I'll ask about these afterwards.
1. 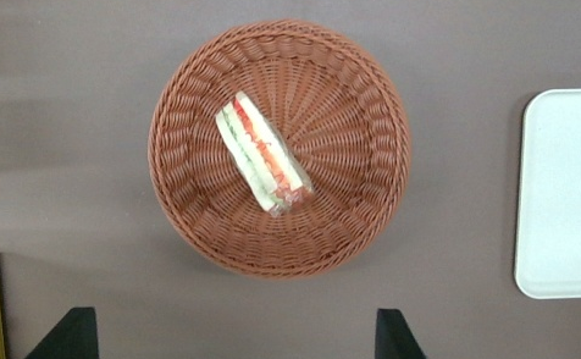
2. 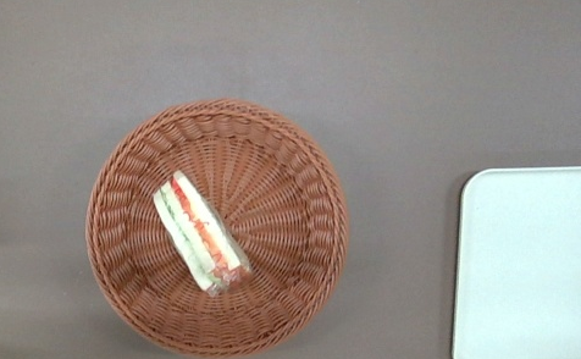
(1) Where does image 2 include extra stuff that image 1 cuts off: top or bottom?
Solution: top
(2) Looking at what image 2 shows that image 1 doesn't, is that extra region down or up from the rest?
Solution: up
